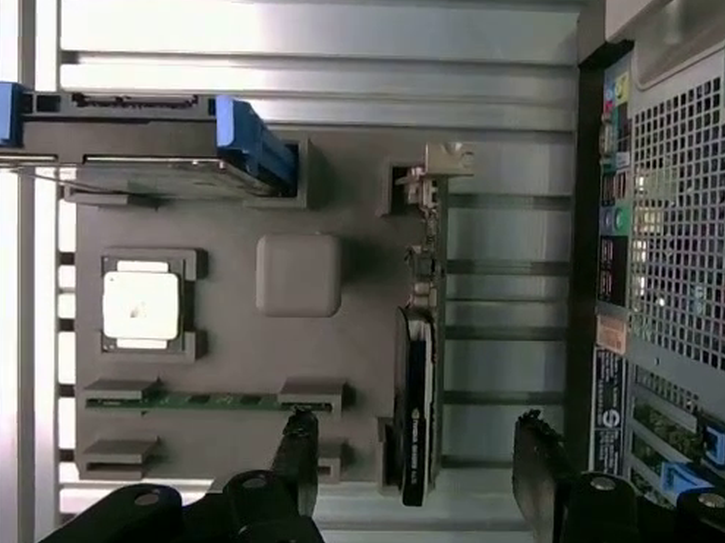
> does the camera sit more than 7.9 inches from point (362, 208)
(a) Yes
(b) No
(a) Yes
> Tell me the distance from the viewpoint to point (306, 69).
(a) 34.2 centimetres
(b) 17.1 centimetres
(a) 34.2 centimetres
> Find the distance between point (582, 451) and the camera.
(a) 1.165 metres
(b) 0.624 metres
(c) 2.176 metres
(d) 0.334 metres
(d) 0.334 metres
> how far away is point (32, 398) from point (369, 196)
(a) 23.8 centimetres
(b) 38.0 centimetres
(a) 23.8 centimetres
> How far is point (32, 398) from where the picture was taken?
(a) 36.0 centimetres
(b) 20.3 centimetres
(a) 36.0 centimetres
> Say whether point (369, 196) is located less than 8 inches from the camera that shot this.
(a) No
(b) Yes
(a) No
